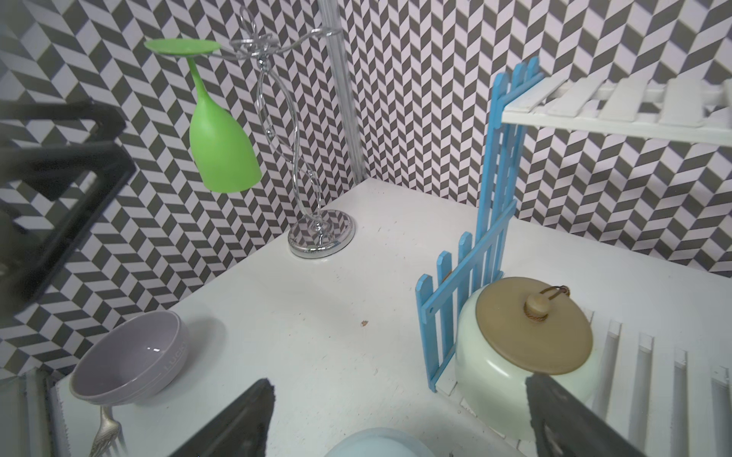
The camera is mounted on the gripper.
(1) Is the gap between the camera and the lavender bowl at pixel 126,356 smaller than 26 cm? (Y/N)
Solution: N
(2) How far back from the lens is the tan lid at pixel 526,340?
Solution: Roughly 22.8 cm
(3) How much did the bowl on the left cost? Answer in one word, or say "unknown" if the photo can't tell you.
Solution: Unknown
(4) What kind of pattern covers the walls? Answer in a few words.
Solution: Black, white and grey zigzag
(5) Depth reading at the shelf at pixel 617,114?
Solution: Roughly 16.7 cm
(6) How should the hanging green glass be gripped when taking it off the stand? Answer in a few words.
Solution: Gently, without squeezing hard
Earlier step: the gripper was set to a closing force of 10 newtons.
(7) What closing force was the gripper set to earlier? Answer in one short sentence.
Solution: The gripper was set to 10 newtons.
